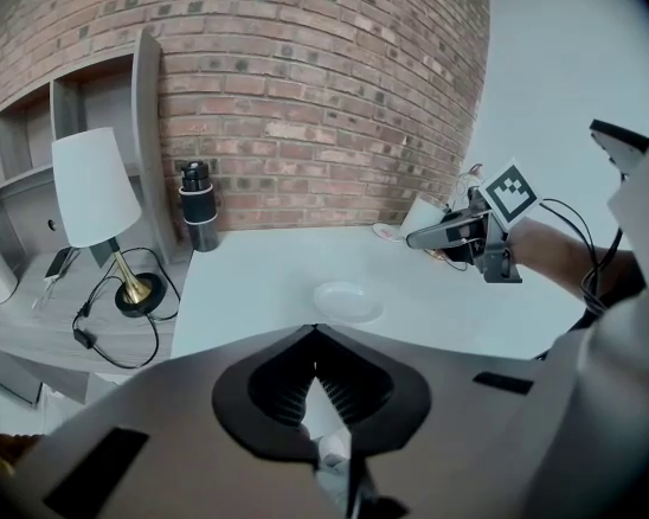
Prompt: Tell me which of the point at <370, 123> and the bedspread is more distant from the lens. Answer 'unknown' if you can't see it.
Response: unknown

